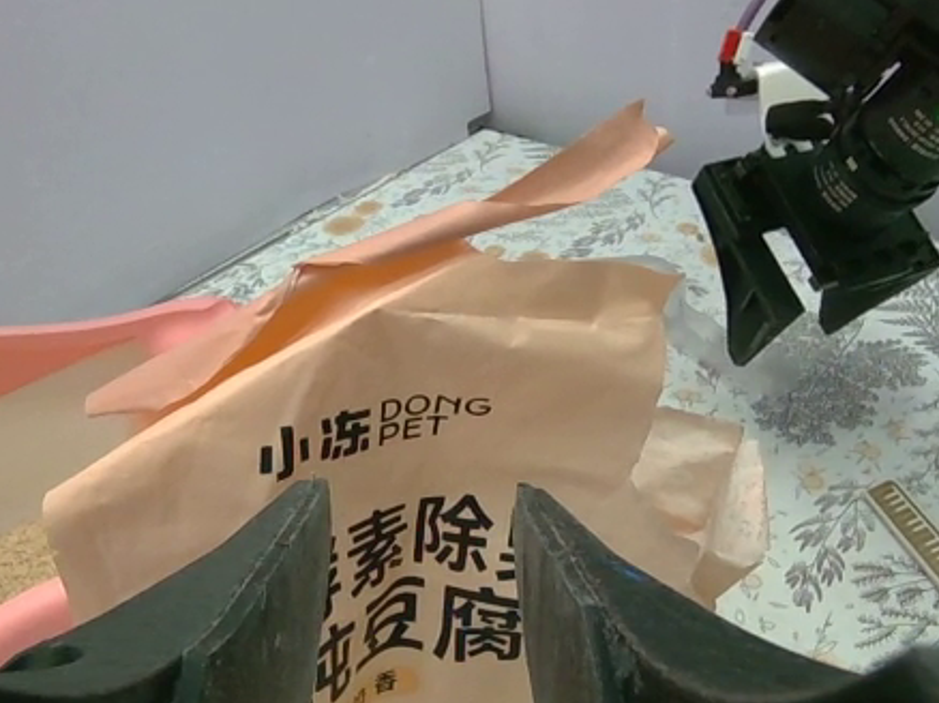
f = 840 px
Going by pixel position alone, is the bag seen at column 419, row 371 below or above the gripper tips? In the picture, the bag seen at column 419, row 371 is above the gripper tips.
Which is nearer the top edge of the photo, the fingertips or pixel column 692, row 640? The fingertips are closer to the top edge than pixel column 692, row 640.
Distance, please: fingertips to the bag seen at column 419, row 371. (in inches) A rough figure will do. I'd put it at 3 inches.
